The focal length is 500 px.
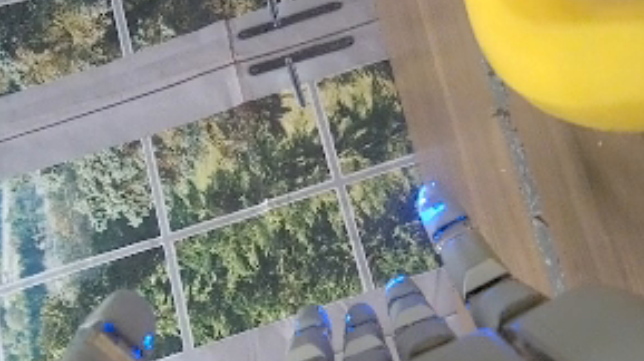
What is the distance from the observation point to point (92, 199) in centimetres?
56.2

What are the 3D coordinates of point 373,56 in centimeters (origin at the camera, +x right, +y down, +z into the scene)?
(6.0, -12.5, 58.7)

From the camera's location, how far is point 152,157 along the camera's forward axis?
573 mm

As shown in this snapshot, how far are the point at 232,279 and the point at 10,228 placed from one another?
25.4 cm

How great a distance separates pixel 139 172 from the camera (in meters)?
0.569

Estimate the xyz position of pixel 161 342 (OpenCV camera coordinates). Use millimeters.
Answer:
(-165, 155, 507)

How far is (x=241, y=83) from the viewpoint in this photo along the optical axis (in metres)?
0.589

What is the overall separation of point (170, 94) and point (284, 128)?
13.7 centimetres

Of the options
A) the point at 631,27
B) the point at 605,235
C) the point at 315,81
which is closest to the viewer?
the point at 631,27

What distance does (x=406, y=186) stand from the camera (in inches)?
21.37

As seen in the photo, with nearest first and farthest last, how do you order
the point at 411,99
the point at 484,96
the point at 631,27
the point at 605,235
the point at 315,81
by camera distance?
1. the point at 631,27
2. the point at 605,235
3. the point at 484,96
4. the point at 411,99
5. the point at 315,81

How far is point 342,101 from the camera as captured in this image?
57.6 centimetres

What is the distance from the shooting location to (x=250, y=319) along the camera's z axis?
509 millimetres

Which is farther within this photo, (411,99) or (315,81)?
(315,81)

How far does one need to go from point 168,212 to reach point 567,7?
470mm

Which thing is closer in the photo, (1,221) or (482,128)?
(482,128)

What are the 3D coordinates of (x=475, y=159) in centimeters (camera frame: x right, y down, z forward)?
(10.7, -1.2, 34.6)

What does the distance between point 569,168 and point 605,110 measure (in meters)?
0.090

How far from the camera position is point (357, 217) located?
53.6 cm

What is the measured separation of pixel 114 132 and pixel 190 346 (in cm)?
24.2

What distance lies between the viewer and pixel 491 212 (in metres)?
0.336

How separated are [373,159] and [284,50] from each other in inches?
6.23
